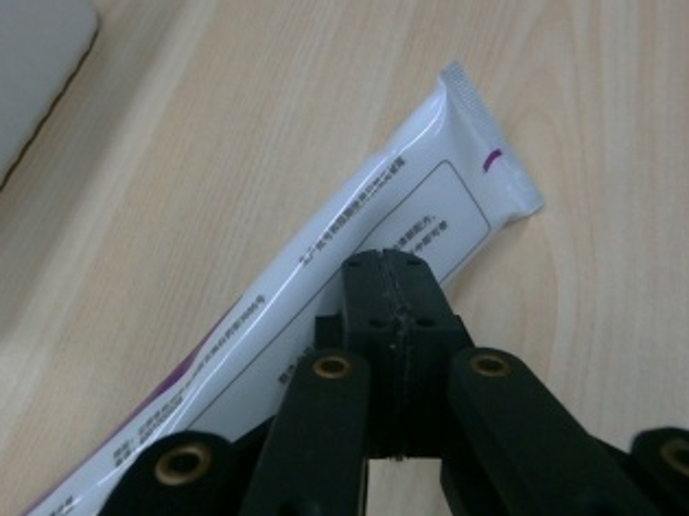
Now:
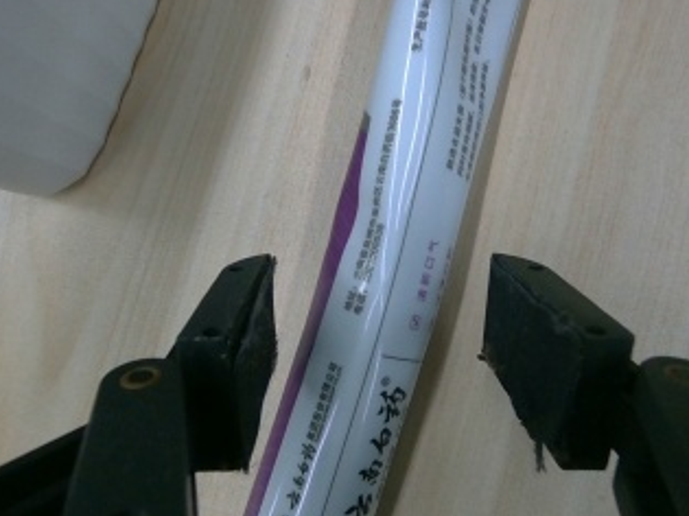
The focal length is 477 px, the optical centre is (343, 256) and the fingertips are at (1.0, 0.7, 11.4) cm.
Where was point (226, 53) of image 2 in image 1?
[65, 191]
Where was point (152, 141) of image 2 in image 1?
out of view
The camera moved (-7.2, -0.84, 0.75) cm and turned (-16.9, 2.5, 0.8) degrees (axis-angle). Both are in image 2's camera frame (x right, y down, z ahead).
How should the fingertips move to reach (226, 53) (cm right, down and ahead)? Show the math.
In image 1: (65, 191)
Lens distortion: small
Without the rotation = (65, 191) rotated by (16.9, -2.5, -0.8) degrees = (7, 37)
Shift in x = 7 - 226 = -219 px
Pixels from centre = 7 - 343 = -336 px
Depth = (focal length * move right - pixels from centre * move ahead) / shift = (477 * (-7.2) - (-336) * 0.75) / (-219) = (-3434.4 - (-252)) / (-219) = -3182.4 / (-219) = 14.5 cm
Right of the camera = (x - centre x) * depth / focal length = (226 - 343) * 14.5 / 477 = -3.6 cm
Down from the camera = (y - centre y) * depth / focal length = (53 - 256) * 14.5 / 477 = -6.2 cm
From the fingertips = (right, down, depth) - fingertips = (-3.6, -6.2, 14.5) - (1.0, 0.7, 11.4) = (-4.6, -6.9, 3.1) cm
Would the fingertips close on that exact spot? no
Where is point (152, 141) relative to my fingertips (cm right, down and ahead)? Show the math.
In image 1: out of view, so can't triangulate
Estimated depth: about 14.7 cm
Right of the camera = (x - centre x) * depth / focal length = (152 - 343) * 14.7 / 477 = -5.9 cm
Down from the camera = (y - centre y) * depth / focal length = (141 - 256) * 14.7 / 477 = -3.5 cm
From the fingertips = (right, down, depth) - fingertips = (-5.9, -3.5, 14.7) - (1.0, 0.7, 11.4) = (-6.9, -4.2, 3.3) cm
Would the fingertips close on that exact spot? no
